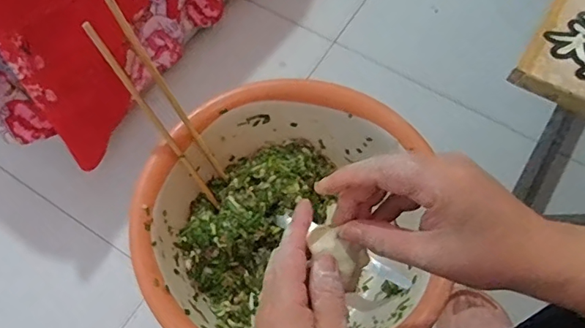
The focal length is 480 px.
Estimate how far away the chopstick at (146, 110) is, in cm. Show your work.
Edge pixels: (84, 22), (218, 208)
True size ≈ 21.5 cm
Size in the image = √((218 − 84)² + (208 − 22)²) = 229 px
Distance from the camera = focal length × true size / size in the image = 480 × 21.5 / 229 = 45.1 cm
